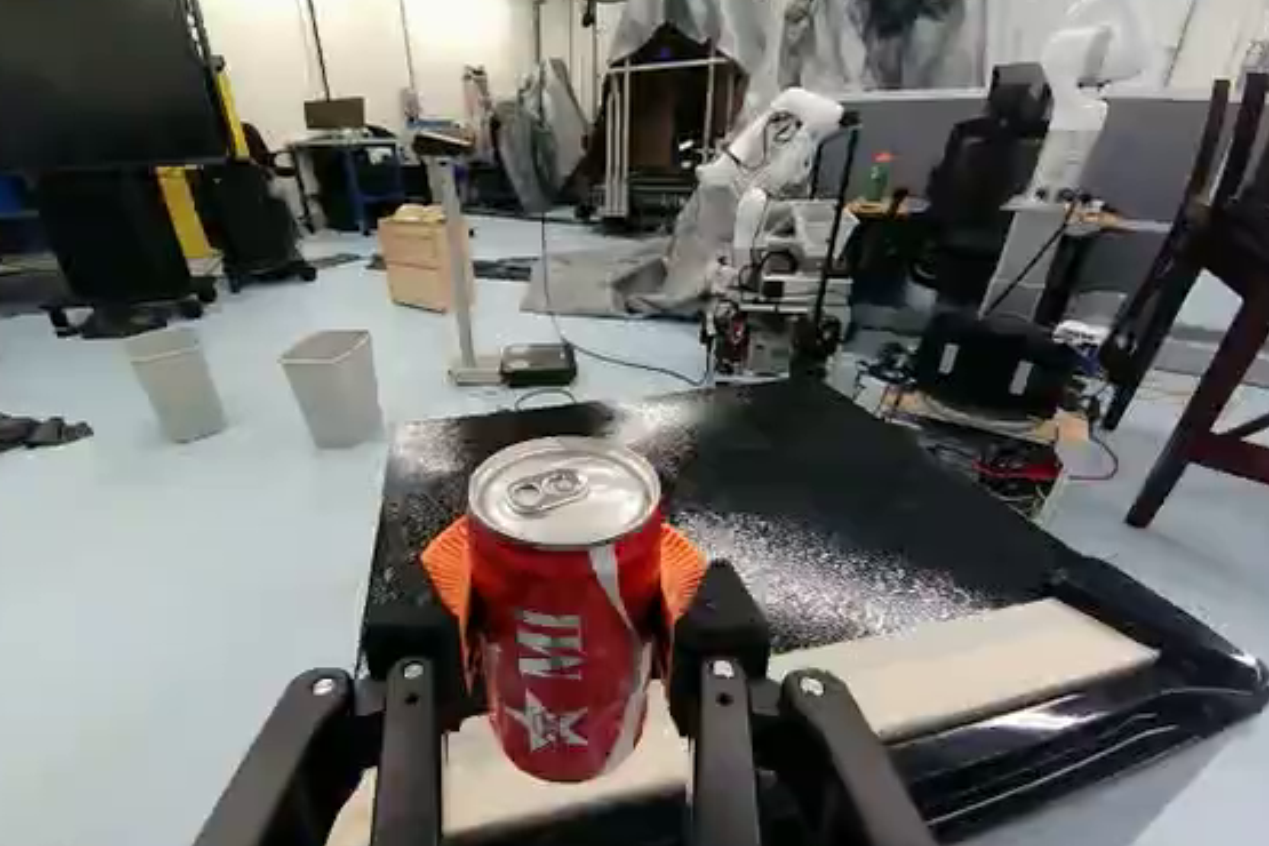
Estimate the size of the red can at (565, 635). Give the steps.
True size ~ 11.6 cm
Edges: (565, 437), (565, 780)
Apparent size = 780 - 437 = 343 px
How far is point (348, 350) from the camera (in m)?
2.16
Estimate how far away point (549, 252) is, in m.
4.99
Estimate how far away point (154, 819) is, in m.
0.98
